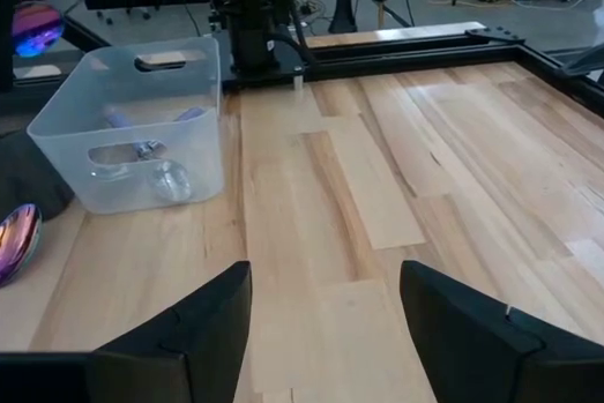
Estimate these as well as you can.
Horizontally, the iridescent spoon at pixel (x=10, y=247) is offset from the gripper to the left.
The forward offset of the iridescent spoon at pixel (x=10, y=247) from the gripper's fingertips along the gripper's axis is 0.149 meters.
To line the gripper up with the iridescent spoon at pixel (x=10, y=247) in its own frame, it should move 0.221 meters left and 0.066 meters down.
